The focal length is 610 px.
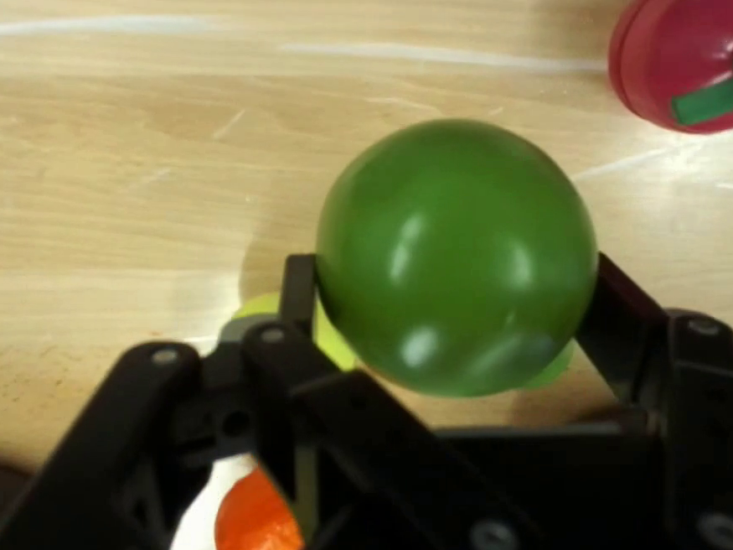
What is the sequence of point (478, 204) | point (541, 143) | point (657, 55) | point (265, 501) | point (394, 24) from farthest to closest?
point (265, 501), point (541, 143), point (394, 24), point (657, 55), point (478, 204)

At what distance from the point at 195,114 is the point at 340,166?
6.1 centimetres

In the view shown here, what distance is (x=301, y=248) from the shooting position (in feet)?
0.89

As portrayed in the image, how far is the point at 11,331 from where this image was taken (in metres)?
0.29

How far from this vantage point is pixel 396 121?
244mm

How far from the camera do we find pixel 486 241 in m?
0.13

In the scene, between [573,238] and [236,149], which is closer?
[573,238]

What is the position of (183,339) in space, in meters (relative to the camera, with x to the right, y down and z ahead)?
(-0.089, 0.031, 0.296)

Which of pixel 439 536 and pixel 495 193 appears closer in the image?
pixel 439 536

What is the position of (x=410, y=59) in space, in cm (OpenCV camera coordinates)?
(1.7, -8.1, 23.2)

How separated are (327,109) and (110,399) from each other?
0.552 feet

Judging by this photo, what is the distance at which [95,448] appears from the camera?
0.289 ft

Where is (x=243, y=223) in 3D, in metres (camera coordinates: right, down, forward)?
(-0.054, -0.022, 0.266)

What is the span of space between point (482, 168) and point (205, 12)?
14.4 centimetres

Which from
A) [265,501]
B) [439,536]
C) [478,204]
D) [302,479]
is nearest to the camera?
[439,536]

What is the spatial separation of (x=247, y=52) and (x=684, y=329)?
0.18 meters

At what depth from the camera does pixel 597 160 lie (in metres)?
0.25

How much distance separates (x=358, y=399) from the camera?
9.1 centimetres

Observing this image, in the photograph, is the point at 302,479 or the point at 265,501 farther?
the point at 265,501

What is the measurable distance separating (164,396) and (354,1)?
0.17 meters

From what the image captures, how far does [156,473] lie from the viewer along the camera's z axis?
98 mm

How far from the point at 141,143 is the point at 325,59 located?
3.26 inches

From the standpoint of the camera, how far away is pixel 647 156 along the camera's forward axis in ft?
0.82
